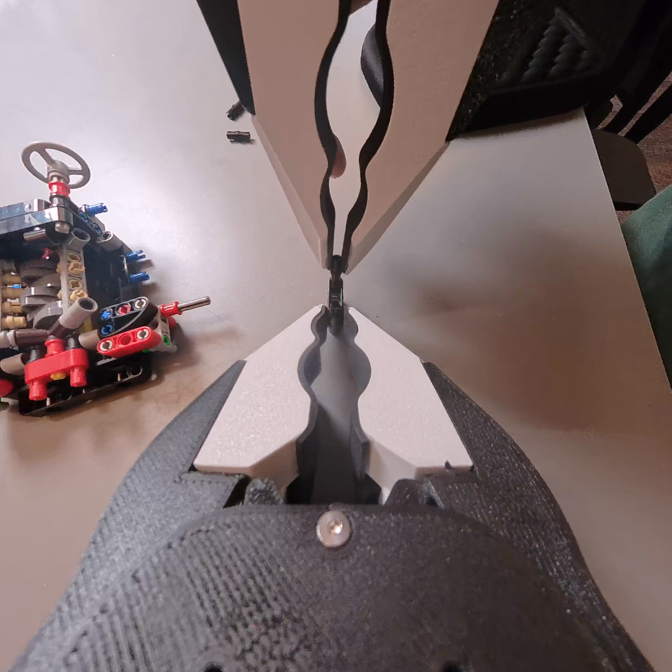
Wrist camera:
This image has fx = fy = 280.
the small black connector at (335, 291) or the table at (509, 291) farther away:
the table
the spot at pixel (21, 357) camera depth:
124 mm
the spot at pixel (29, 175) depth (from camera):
189 mm
